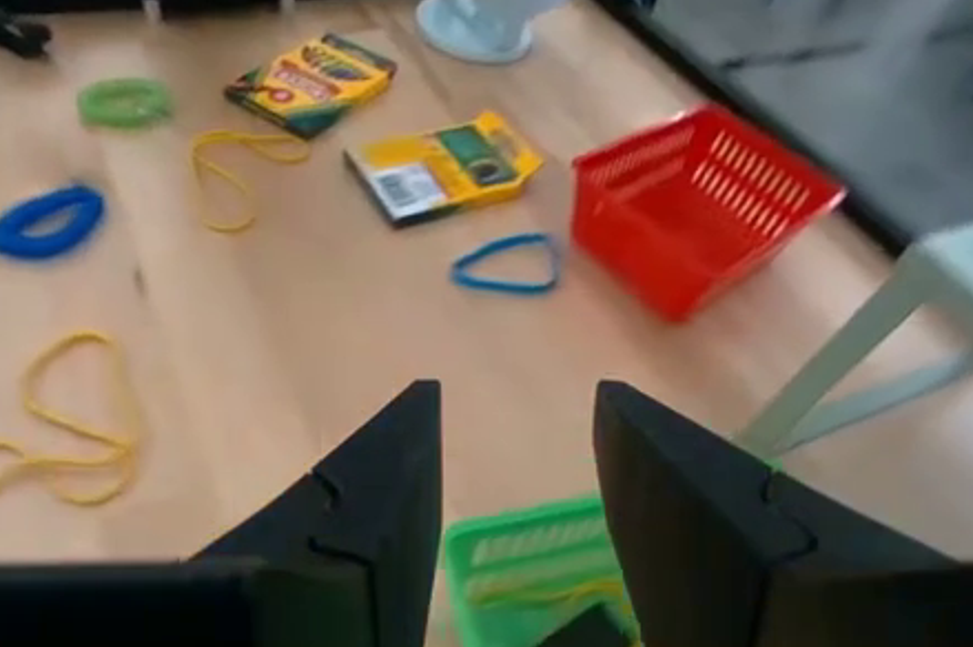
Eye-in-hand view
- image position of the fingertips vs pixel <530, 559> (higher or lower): Higher
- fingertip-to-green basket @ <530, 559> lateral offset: Right: 1.8 cm
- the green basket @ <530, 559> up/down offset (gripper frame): Down: 15.1 cm
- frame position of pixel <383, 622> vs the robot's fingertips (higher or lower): Lower
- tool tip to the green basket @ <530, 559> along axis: 14.2 cm
